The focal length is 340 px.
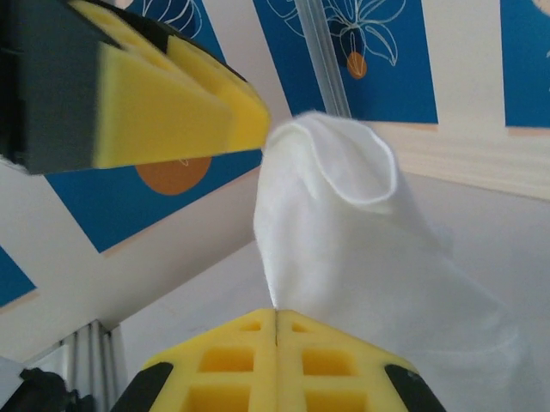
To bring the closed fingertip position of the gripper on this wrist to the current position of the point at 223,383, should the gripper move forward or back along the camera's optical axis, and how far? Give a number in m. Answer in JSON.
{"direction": "back", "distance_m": 0.034}

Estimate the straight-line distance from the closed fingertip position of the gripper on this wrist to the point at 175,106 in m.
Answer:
0.069

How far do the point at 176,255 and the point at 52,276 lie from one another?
0.236 m

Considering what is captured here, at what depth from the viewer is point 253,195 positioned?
80.9 centimetres

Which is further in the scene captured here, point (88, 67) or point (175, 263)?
point (175, 263)

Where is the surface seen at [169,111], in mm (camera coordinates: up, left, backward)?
(28, 30, -98)

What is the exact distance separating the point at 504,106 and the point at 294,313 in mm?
600

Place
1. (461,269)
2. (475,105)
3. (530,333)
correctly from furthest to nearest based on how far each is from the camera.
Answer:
(475,105) > (461,269) > (530,333)

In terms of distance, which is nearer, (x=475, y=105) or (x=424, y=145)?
(x=475, y=105)

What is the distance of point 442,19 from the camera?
1.777 feet

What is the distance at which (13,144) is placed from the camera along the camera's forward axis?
0.384 feet

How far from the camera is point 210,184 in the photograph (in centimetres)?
75.2

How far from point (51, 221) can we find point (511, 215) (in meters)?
0.803

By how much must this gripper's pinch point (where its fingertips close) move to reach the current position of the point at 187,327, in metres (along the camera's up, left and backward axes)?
(-0.178, 0.150, -0.491)

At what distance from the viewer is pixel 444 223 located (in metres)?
0.587

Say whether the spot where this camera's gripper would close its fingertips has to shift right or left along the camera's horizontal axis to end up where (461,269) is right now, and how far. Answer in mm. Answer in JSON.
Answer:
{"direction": "right", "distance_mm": 272}

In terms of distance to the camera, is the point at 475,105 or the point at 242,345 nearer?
the point at 242,345

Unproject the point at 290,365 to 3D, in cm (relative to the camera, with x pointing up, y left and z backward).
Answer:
(-3.0, -0.3, -6.4)

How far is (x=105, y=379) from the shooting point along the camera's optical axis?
1.814 ft

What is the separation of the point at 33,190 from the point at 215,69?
60.7cm

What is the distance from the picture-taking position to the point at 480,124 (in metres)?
0.575

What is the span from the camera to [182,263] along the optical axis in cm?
76.3

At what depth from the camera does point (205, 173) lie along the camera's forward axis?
2.430 feet

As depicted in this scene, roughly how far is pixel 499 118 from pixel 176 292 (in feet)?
2.194

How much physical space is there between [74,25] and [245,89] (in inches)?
2.67

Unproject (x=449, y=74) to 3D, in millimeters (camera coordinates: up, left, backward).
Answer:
(229, -304, -580)

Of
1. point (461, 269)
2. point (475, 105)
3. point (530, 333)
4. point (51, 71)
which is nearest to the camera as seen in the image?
point (51, 71)
